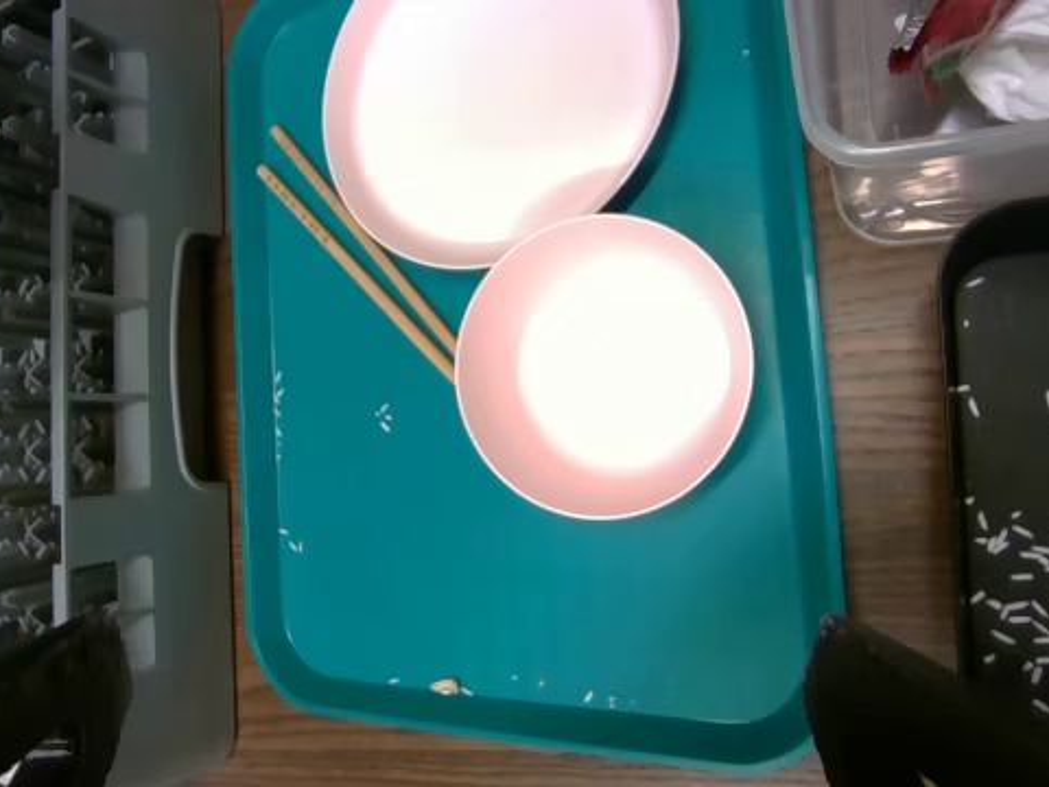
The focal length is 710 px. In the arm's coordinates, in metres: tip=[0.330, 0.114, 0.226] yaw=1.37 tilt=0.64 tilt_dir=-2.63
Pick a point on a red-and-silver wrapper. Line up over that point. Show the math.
Red-and-silver wrapper: pixel (929, 33)
Spot straight below the gripper: (705, 493)
Error right in the picture: about 0.076 m
Error up in the picture: about 0.148 m
Picture right, in the arm's axes = (cos(yaw), sin(yaw)) = (cos(1.37), sin(1.37)) = (0.199, 0.980)
Picture up, in the arm's axes = (-sin(yaw), cos(yaw)) = (-0.980, 0.199)
Move = error right * picture right + error up * picture up = 0.076 * (0.199, 0.980) + 0.148 * (-0.980, 0.199) = (-0.130, 0.104) m
New position = tip + move = (0.330, 0.114) + (-0.130, 0.104) = (0.200, 0.218) m
Length of the move = sqrt((-0.130)^2 + 0.104^2) = 0.166 m
Lined up already (within 0.02 m)? 0.166 >= 0.02, so no
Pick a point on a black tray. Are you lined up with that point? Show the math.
Black tray: pixel (995, 287)
Spot straight below the gripper: (705, 493)
Error right in the picture: about 0.104 m
Error up in the picture: about 0.081 m
Picture right, in the arm's axes = (cos(yaw), sin(yaw)) = (cos(1.37), sin(1.37)) = (0.199, 0.980)
Picture up, in the arm's axes = (-sin(yaw), cos(yaw)) = (-0.980, 0.199)
Move = error right * picture right + error up * picture up = 0.104 * (0.199, 0.980) + 0.081 * (-0.980, 0.199) = (-0.059, 0.118) m
New position = tip + move = (0.330, 0.114) + (-0.059, 0.118) = (0.271, 0.232) m
Length of the move = sqrt((-0.059)^2 + 0.118^2) = 0.132 m
Lined up (within 0.02 m)? 0.132 >= 0.02, so no
